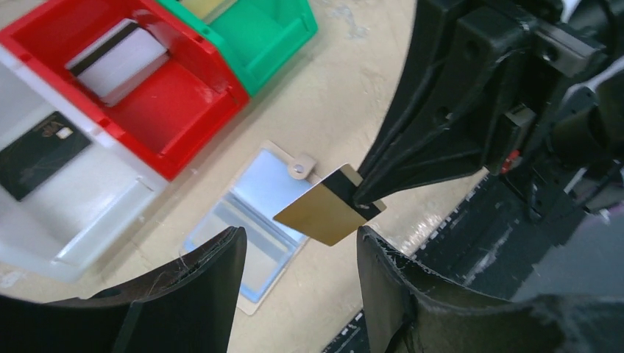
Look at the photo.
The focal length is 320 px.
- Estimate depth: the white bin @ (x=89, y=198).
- Somewhere near 12.6 in.
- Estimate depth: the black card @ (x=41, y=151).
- Somewhere near 12.5 in.
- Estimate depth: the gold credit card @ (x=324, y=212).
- Somewhere near 7.7 in.
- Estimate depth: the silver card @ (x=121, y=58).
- Somewhere near 13.3 in.
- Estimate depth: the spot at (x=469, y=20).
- Somewhere near 4.8 in.
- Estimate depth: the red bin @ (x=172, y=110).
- Somewhere near 13.8 in.
